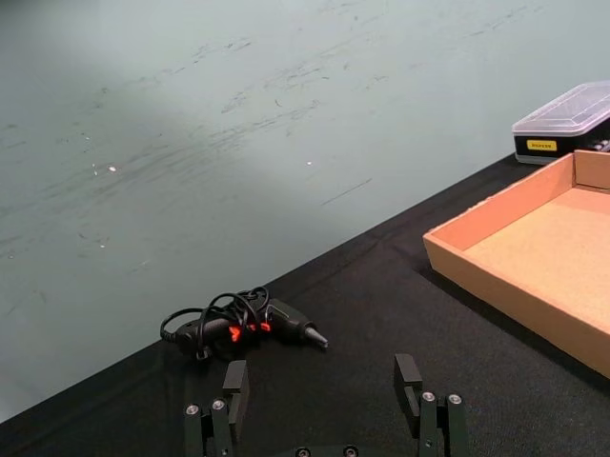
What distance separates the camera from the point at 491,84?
794 mm

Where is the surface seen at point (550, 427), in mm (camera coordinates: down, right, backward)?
(116, 137, -209)

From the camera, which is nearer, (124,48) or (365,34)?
(124,48)

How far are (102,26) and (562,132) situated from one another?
25.52 inches

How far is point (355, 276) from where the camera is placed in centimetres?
41.0

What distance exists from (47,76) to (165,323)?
44.6 cm

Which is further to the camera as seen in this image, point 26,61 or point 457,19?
point 457,19

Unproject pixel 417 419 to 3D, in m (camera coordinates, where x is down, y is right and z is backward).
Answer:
(0.073, 0.041, -0.138)

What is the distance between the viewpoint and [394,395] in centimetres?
26.4

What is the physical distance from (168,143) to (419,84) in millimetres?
494

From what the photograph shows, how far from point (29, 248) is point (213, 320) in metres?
0.459

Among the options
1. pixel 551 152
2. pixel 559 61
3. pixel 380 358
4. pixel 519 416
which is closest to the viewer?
pixel 519 416

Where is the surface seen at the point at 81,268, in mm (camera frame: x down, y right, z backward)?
(81, -397, -657)

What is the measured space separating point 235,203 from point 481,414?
555mm

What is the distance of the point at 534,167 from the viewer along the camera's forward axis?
47.9 cm

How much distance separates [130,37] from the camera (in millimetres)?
577

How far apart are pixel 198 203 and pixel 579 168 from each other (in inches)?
22.27

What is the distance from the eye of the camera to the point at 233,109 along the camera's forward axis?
654 mm

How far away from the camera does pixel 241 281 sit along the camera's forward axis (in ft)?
2.487

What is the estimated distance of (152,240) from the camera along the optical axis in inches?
26.72

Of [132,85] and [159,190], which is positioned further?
[159,190]

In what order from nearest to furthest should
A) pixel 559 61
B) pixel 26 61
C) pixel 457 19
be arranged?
pixel 26 61, pixel 457 19, pixel 559 61

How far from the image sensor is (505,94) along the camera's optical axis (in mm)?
813
